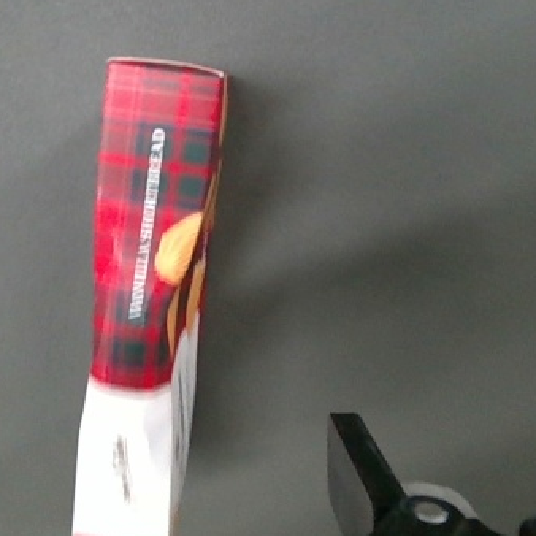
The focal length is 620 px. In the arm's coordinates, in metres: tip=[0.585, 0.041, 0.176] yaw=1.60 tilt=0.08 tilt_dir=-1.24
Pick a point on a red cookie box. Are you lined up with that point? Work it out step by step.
Red cookie box: at (151, 359)
Where the gripper would land: (169, 330)
Error right in the image ≈ -0.007 m
Error up in the image ≈ -0.011 m
Image right, in the arm's axes = (cos(yaw), sin(yaw)) = (cos(1.60), sin(1.60)) = (-0.029, 1.000)
Image up, in the arm's axes = (-sin(yaw), cos(yaw)) = (-1.000, -0.029)
Move = error right * image right + error up * image up = -0.007 * (-0.029, 1.000) + (-0.011) * (-1.000, -0.029) = (0.011, -0.007) m
New position = tip + move = (0.585, 0.041) + (0.011, -0.007) = (0.596, 0.034) m
Length of the move = sqrt(0.011^2 + (-0.007)^2) = 0.013 m
Lined up (within 0.02 m)? 0.013 < 0.02, so yes
